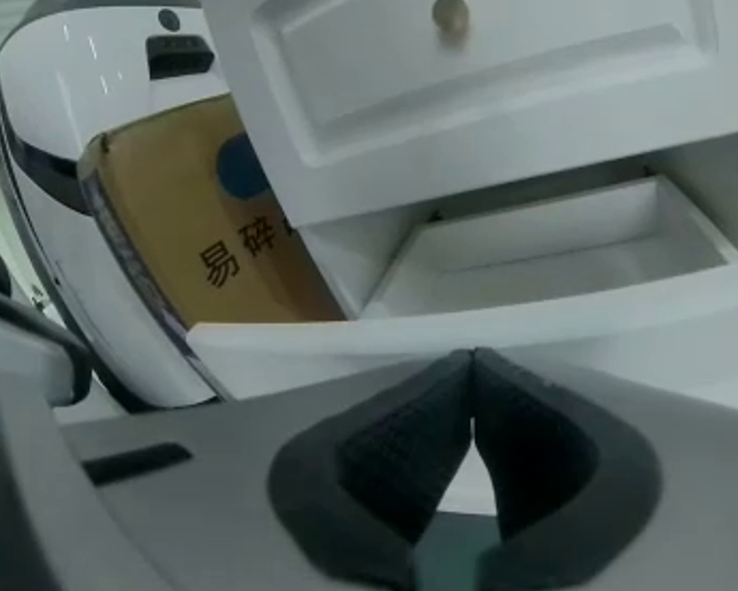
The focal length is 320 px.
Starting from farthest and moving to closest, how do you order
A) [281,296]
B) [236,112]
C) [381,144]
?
[281,296]
[236,112]
[381,144]

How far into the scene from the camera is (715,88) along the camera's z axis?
0.084 meters

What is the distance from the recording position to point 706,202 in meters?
0.186

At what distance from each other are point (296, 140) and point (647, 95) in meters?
0.243

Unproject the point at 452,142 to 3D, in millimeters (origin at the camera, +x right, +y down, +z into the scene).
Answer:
(49, -94, 181)

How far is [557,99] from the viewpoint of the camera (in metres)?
0.135

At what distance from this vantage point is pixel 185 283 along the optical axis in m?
0.334

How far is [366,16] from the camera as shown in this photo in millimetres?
151

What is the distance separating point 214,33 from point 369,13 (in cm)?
13.9

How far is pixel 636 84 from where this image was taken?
0.108 m

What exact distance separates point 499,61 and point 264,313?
35.9cm

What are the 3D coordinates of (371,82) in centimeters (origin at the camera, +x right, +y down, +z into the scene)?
(-0.6, -13.2, 17.9)

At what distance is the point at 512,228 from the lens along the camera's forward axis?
35.2 centimetres

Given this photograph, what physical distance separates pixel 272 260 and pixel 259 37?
25.0 cm

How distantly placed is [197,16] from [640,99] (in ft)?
2.775

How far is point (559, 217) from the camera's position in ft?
1.044

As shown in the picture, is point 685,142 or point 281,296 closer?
point 685,142

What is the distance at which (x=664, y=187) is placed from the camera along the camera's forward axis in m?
0.237

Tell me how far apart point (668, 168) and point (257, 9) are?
466 mm

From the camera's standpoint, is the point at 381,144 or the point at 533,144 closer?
the point at 533,144

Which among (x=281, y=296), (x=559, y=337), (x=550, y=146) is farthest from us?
(x=281, y=296)

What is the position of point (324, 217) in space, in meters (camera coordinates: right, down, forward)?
(-0.038, -0.062, 0.266)

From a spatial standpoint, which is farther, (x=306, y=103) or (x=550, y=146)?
(x=306, y=103)
